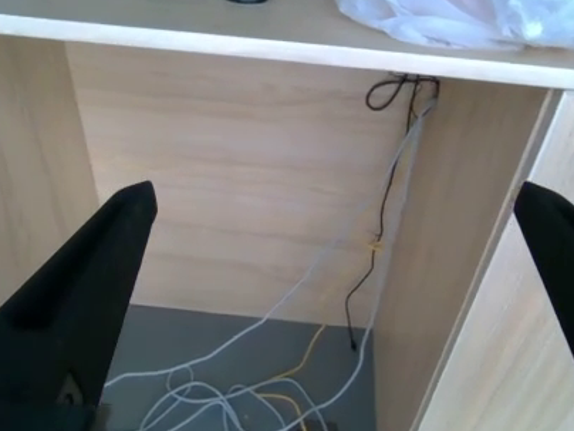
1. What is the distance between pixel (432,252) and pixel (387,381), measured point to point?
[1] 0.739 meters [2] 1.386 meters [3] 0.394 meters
3
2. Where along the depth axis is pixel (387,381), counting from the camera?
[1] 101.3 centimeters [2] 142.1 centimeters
1
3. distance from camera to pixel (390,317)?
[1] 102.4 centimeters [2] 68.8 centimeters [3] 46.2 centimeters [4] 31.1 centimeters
1
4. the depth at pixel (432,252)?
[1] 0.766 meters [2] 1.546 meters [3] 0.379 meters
1
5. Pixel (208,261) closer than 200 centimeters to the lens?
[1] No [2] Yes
2
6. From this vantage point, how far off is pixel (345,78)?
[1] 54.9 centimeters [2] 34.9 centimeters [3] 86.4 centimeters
3
